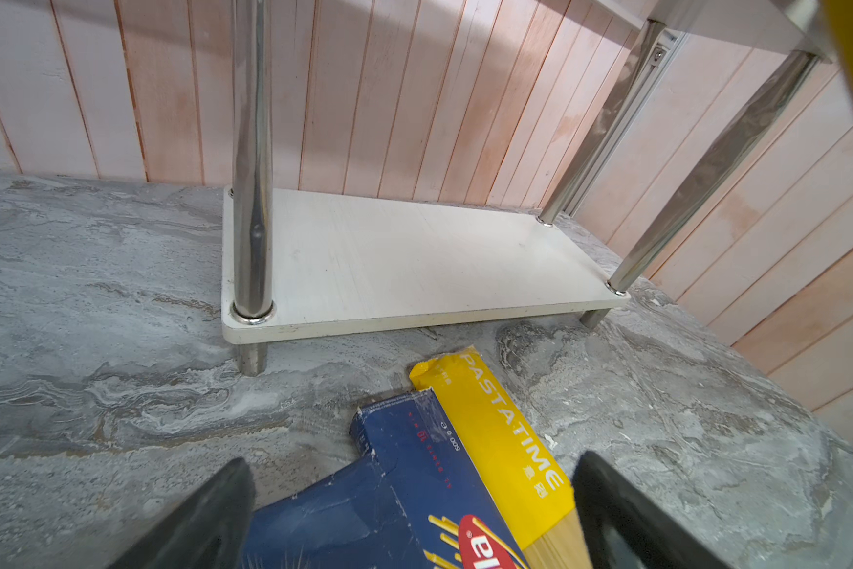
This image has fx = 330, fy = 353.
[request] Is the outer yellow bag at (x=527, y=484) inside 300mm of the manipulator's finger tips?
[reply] Yes
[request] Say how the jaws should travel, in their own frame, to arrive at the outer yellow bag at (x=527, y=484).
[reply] 91mm right; 153mm down; 99mm forward
